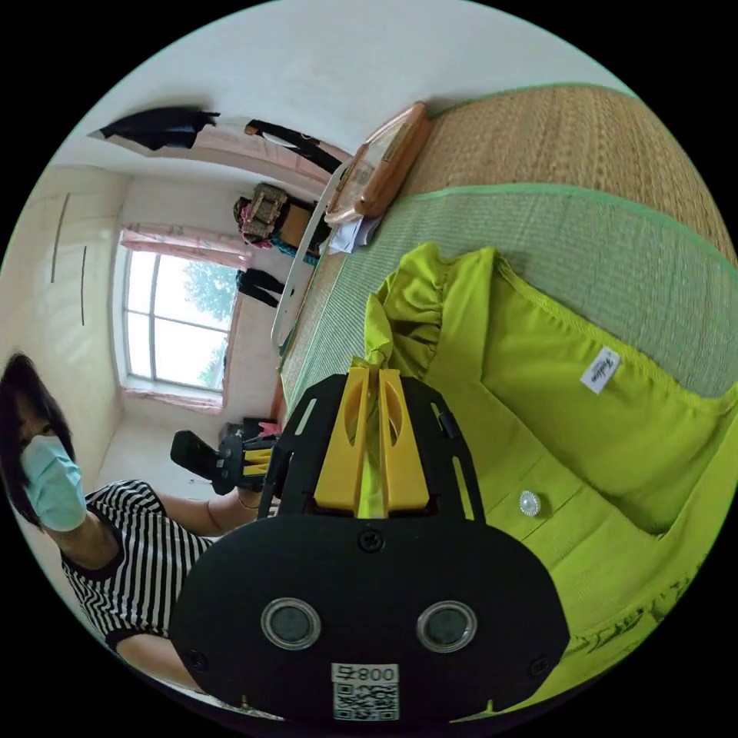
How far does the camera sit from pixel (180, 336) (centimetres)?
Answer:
239.1 centimetres
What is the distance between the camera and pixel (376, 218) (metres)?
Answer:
0.394 metres
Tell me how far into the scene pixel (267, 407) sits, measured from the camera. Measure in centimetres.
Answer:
351.7 centimetres
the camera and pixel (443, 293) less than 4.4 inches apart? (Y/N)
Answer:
N
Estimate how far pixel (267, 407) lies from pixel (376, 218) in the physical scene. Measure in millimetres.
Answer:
3751 millimetres
